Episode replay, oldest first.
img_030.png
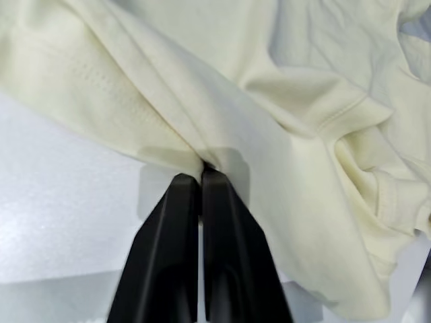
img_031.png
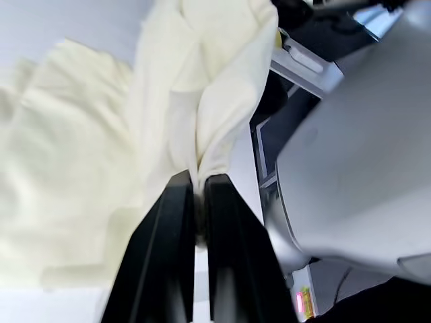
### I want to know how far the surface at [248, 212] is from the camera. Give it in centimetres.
Approx. 6.7 cm

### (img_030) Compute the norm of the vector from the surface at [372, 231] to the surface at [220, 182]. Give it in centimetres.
Approx. 13.3 cm

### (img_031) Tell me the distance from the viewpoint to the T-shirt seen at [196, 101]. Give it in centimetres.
Approx. 10.6 cm

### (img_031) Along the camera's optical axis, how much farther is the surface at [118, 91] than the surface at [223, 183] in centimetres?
Approx. 19.0 cm

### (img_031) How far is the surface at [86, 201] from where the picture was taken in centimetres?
Approx. 18.5 cm

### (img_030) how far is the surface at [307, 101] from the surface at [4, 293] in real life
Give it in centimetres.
Approx. 17.9 cm

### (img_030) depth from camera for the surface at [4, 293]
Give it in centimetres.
Approx. 7.9 cm

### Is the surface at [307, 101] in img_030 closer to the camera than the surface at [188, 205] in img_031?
No

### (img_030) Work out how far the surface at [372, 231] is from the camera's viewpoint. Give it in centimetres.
Approx. 14.3 cm

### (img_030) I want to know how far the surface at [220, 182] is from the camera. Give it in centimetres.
Approx. 7.6 cm

